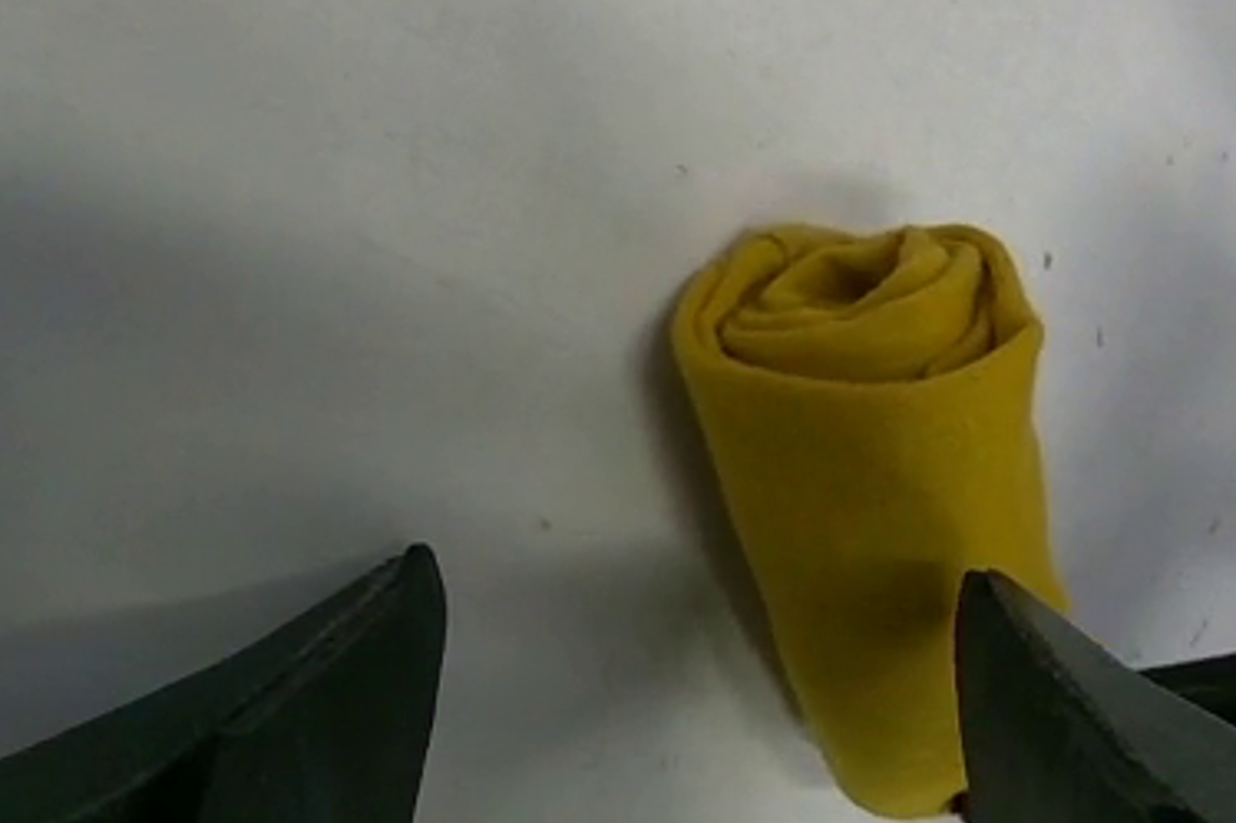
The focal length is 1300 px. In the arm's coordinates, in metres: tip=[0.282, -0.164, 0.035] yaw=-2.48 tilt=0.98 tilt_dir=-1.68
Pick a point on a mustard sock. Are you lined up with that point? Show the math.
Mustard sock: pixel (854, 365)
Spot straight below the gripper: (559, 540)
Error right in the image ≈ 0.021 m
Error up in the image ≈ 0.024 m
Image right, in the arm's axes = (cos(yaw), sin(yaw)) = (cos(-2.48), sin(-2.48)) = (-0.789, -0.614)
Image up, in the arm's axes = (-sin(yaw), cos(yaw)) = (0.614, -0.789)
Move = error right × image right + error up × image up = 0.021 × (-0.789, -0.614) + 0.024 × (0.614, -0.789) = (-0.002, -0.032) m
New position = tip + move = (0.282, -0.164) + (-0.002, -0.032) = (0.280, -0.196) m
Length of the move = √((-0.002)² + (-0.032)²) = 0.032 m
Lined up (within 0.02 m)? 0.032 ≥ 0.02, so no
